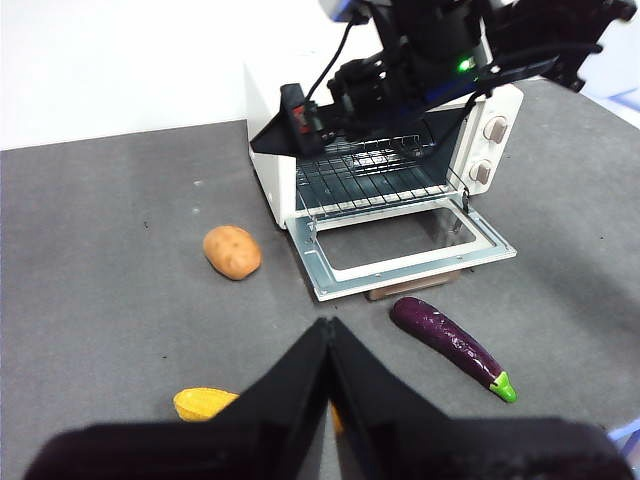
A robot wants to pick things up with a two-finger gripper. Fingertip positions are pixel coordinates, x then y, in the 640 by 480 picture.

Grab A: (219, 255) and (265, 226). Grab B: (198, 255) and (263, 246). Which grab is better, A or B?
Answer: B

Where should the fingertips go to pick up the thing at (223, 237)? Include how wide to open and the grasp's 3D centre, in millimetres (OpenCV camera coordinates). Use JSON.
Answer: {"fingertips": [[207, 269], [256, 240]], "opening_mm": 81, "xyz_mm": [-129, 19, 621]}

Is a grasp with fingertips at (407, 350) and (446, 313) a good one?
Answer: Yes

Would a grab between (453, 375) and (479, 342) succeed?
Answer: Yes

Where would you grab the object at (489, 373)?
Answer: [[455, 383], [456, 320]]

